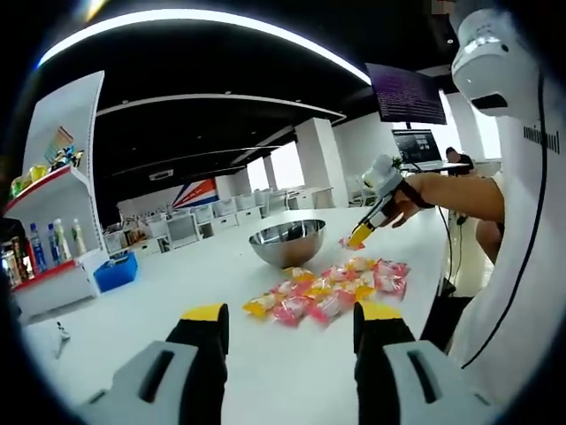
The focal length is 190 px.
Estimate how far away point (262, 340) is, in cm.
22.3
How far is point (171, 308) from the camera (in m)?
0.33
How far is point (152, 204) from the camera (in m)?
5.33
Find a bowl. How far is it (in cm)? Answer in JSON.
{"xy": [286, 245], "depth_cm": 38.2}
